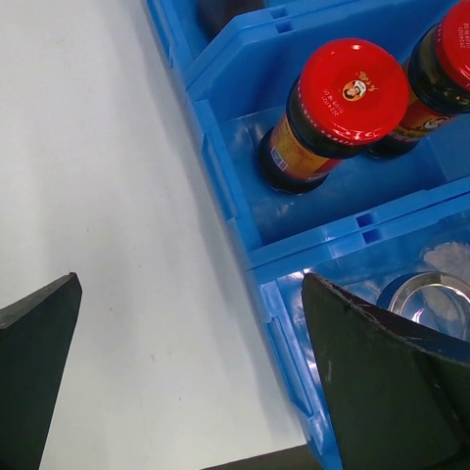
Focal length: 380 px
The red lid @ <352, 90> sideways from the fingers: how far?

97 mm to the right

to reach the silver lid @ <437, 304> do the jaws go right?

yes

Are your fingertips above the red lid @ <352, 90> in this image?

no

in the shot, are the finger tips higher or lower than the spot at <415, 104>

lower

